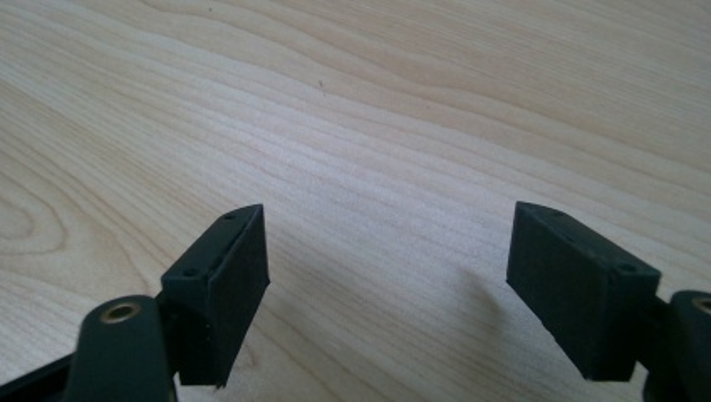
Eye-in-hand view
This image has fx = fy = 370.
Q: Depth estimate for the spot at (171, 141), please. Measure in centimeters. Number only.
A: 14.1
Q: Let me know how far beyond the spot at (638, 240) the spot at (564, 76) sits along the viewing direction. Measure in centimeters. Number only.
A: 3.6
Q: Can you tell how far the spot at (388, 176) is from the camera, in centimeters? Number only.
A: 13.3
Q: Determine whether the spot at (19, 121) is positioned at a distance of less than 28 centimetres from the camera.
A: Yes.
